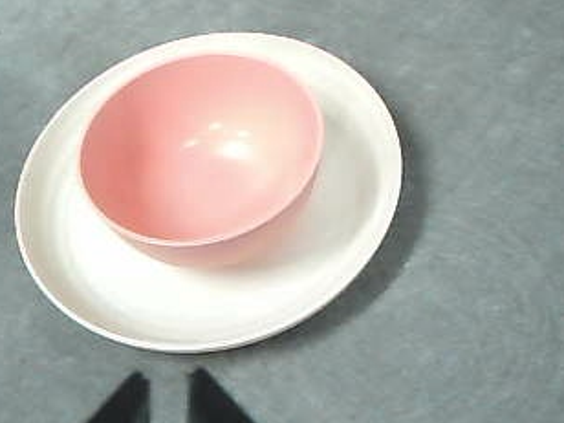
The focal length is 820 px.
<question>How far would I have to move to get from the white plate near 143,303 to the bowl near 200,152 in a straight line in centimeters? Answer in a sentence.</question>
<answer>I'd say 8.8 centimetres.</answer>
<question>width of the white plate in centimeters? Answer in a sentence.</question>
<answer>It measures about 20.0 centimetres.</answer>
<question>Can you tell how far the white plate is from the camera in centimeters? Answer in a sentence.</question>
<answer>The camera is 40.6 centimetres from the white plate.</answer>
